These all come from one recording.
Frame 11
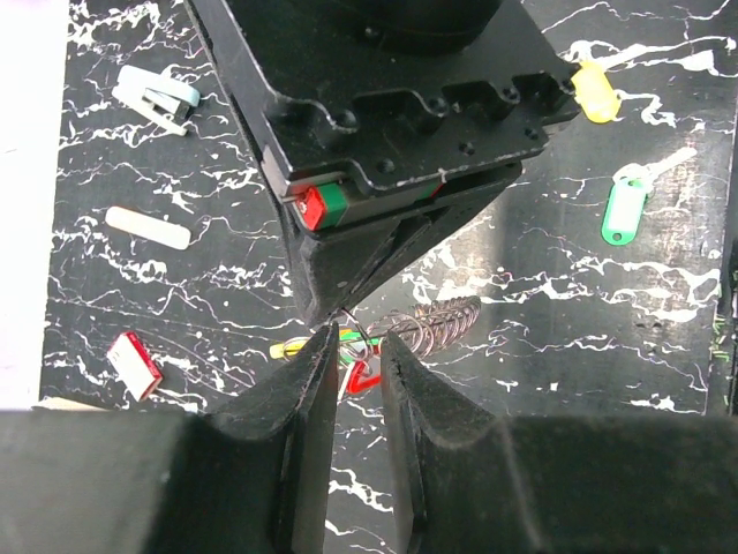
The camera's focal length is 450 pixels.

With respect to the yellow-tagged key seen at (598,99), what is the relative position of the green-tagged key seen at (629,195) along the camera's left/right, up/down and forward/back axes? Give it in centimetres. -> Right: 1.6 cm / down: 7.4 cm / back: 1.1 cm
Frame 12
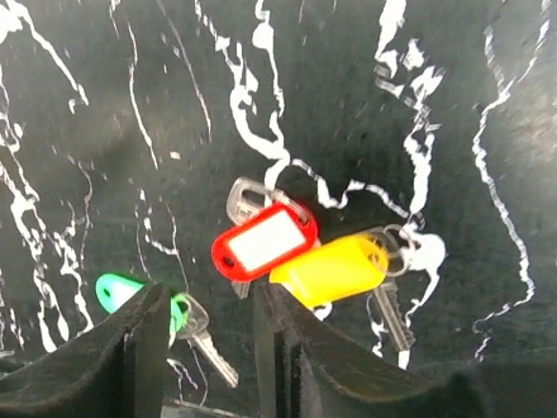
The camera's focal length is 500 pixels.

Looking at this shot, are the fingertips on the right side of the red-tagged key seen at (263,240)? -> No
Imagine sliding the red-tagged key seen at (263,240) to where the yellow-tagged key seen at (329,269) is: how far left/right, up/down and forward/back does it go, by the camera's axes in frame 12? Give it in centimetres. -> Right: 2.3 cm / down: 1.0 cm / back: 0.9 cm
